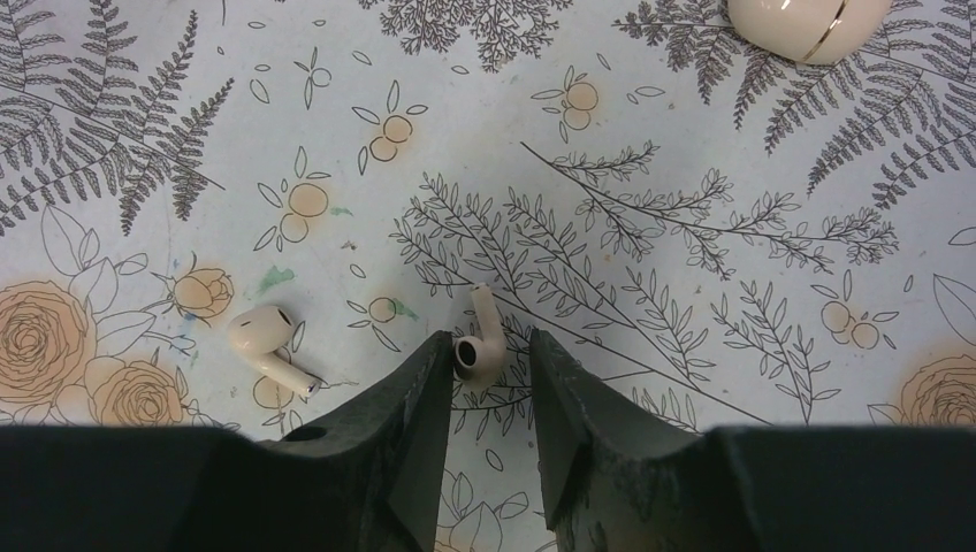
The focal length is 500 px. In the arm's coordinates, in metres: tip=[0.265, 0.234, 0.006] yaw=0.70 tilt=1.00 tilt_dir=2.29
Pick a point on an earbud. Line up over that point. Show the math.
Earbud: at (479, 353)
Spot straight below the gripper: (490, 342)
Error right in the picture ≈ -0.003 m
Error up in the picture ≈ -0.002 m
Picture right, in the arm's axes = (cos(yaw), sin(yaw)) = (cos(0.70), sin(0.70)) = (0.765, 0.644)
Picture up, in the arm's axes = (-sin(yaw), cos(yaw)) = (-0.644, 0.765)
Move = error right × picture right + error up × picture up = -0.003 × (0.765, 0.644) + (-0.002) × (-0.644, 0.765) = (-0.001, -0.003) m
Target = tip + move = (0.265, 0.234) + (-0.001, -0.003) = (0.264, 0.231) m
Distance to move = √((-0.001)² + (-0.003)²) = 0.003 m
Lined up before the move (within 0.02 m)? 0.003 < 0.02, so yes
